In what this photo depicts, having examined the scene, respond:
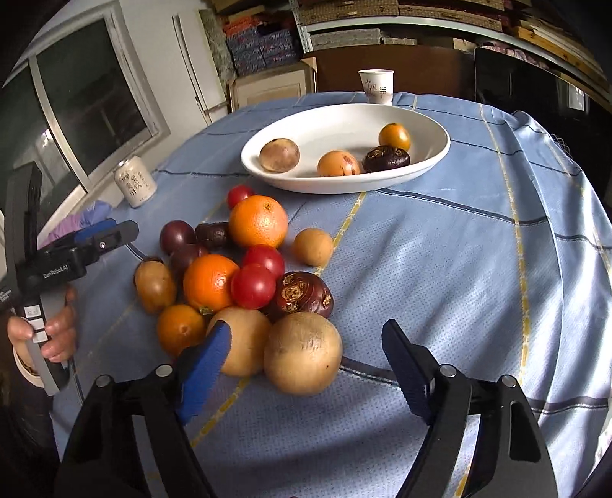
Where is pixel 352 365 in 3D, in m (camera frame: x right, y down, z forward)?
(0.026, 0.061, 0.127)

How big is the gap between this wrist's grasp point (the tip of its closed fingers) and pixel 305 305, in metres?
0.014

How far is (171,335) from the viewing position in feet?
0.420

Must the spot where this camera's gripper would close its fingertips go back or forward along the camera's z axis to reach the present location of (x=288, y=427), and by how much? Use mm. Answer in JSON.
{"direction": "back", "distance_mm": 21}

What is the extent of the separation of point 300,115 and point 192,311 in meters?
0.339

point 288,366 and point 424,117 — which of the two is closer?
point 288,366

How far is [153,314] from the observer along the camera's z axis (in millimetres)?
180

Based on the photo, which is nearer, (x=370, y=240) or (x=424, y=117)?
(x=370, y=240)

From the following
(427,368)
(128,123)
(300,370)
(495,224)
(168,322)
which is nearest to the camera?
(427,368)

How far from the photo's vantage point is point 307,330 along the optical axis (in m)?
0.111

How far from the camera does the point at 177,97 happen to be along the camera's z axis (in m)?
1.051

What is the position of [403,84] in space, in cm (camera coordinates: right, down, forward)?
(49.5, -91.4, 89.2)

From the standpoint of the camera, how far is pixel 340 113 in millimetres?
333

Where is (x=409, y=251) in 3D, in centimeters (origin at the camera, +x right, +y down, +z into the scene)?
(7.7, -0.7, 16.7)

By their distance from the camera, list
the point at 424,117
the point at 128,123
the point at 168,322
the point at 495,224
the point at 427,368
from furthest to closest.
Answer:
1. the point at 128,123
2. the point at 424,117
3. the point at 495,224
4. the point at 168,322
5. the point at 427,368

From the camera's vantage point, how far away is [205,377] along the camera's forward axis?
77 millimetres

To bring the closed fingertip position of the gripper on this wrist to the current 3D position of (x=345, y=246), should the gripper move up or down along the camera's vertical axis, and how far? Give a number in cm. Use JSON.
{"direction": "up", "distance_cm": 4.8}

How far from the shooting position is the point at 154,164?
43.99 inches

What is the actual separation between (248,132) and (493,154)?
460 mm

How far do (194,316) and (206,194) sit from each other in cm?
21.2

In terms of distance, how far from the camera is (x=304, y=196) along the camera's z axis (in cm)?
23.6

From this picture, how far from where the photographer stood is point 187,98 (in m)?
1.110

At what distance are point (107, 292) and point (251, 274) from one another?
9.53 inches

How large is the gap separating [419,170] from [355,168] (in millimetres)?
60

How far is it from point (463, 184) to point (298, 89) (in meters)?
1.305

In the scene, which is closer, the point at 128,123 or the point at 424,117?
the point at 424,117

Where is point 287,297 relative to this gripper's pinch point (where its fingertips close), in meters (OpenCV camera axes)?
(-0.013, -0.014, 0.014)
